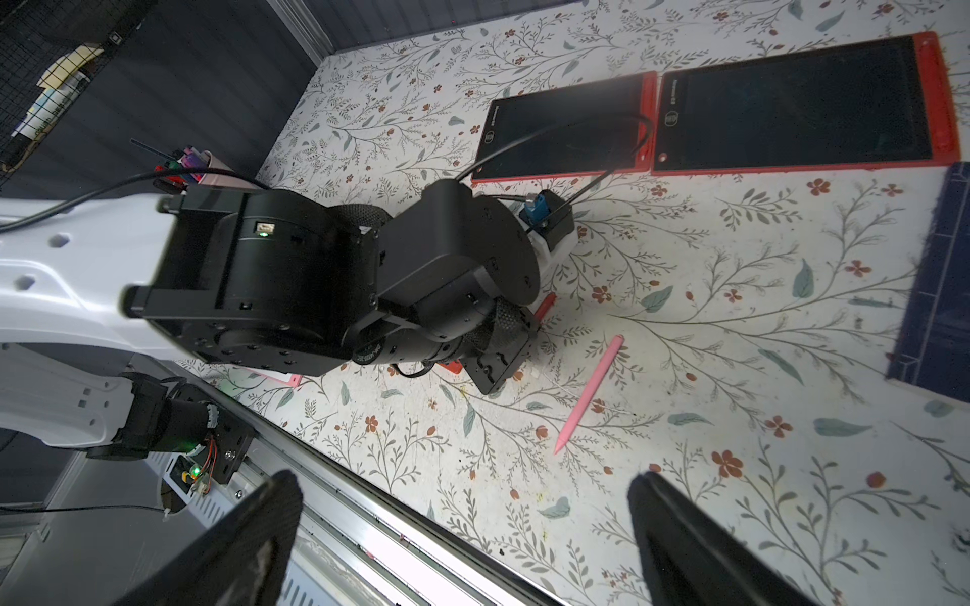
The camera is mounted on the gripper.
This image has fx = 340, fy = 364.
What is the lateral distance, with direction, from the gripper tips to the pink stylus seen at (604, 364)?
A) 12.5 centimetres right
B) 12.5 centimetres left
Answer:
A
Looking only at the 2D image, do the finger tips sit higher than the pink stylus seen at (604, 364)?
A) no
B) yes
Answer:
A
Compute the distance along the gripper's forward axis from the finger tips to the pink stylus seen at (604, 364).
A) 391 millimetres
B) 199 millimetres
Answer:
B
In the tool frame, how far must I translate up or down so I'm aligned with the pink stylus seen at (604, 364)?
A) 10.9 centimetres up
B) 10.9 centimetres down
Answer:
B
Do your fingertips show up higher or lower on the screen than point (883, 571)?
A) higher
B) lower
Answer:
A
